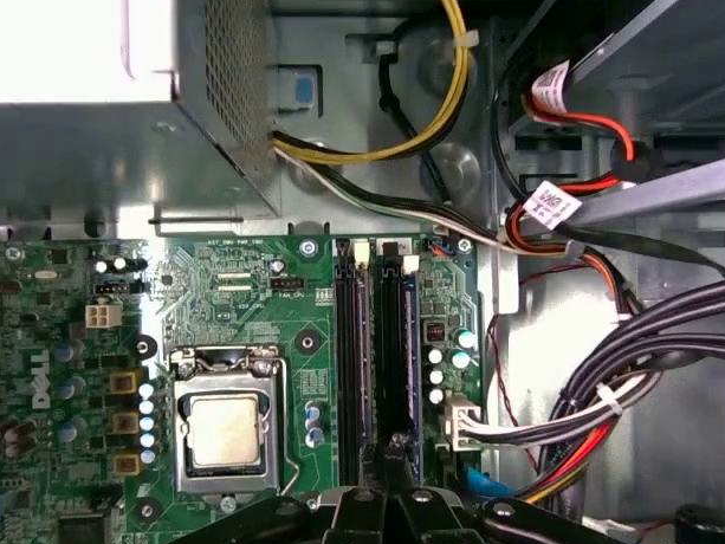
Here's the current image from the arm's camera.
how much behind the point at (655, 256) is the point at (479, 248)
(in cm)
6.8
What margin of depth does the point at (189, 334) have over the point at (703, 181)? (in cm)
11.0
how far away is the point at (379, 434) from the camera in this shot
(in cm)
21.1
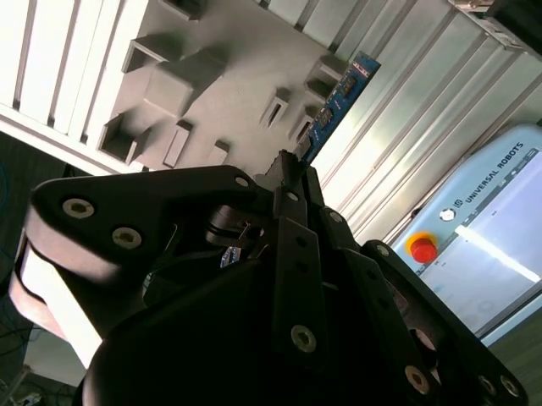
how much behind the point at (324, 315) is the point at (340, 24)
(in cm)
24.8
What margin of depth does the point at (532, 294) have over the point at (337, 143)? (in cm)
8.4
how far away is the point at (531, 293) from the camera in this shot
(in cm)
46.9
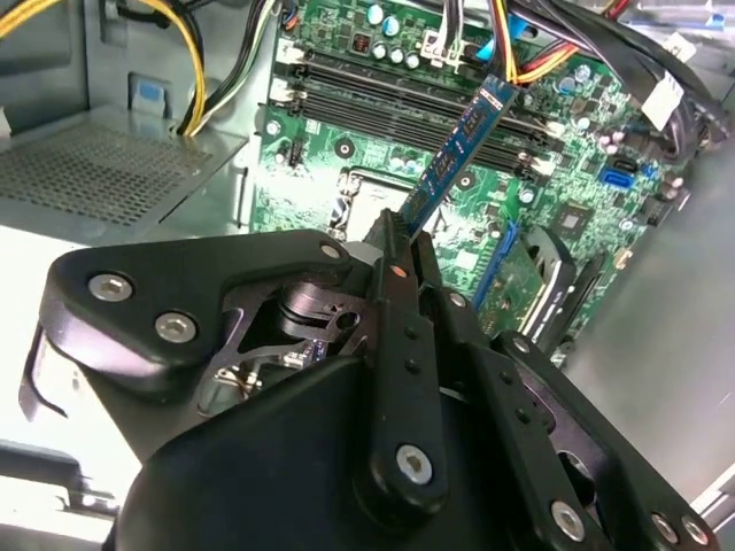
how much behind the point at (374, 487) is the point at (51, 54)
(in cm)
17.2
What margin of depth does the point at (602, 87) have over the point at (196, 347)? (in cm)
17.2
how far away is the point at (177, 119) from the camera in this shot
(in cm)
27.8
